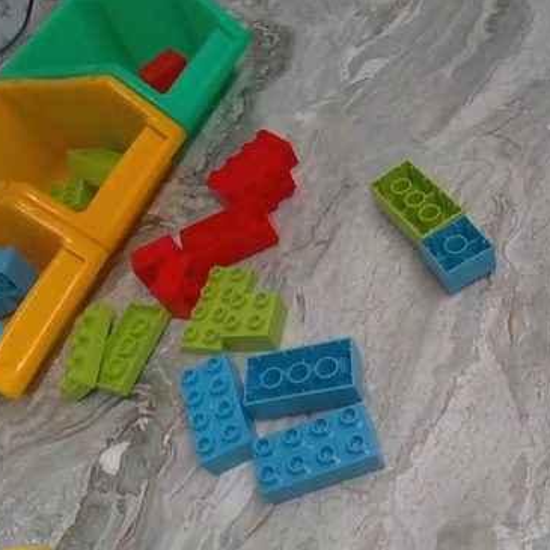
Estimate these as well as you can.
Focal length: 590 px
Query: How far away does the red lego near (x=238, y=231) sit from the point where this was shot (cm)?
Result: About 40.1 cm.
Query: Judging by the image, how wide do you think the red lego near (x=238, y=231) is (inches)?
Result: About 1.5 in.
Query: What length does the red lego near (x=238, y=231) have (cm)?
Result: About 5.6 cm.
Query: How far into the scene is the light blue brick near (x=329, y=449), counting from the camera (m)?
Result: About 0.301 m.
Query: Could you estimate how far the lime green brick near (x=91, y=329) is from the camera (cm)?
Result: About 39.3 cm.
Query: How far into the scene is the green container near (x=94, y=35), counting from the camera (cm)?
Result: About 55.3 cm.
